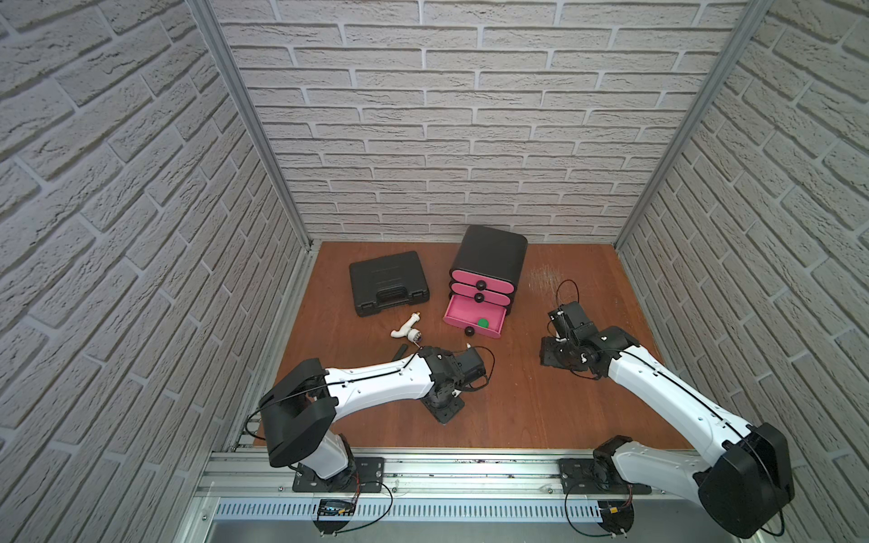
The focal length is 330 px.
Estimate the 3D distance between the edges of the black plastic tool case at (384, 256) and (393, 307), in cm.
19.1
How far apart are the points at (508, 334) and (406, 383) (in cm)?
53.7
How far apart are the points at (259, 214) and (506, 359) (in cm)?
83.4
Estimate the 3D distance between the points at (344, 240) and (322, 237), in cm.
8.6
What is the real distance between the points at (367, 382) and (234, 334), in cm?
56.7
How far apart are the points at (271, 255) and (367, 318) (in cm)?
36.3
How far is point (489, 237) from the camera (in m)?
1.015
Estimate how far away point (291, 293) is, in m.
1.141
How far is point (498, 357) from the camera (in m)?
0.944
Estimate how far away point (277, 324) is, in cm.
106.5
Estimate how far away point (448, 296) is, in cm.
103.5
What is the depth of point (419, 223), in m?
1.204
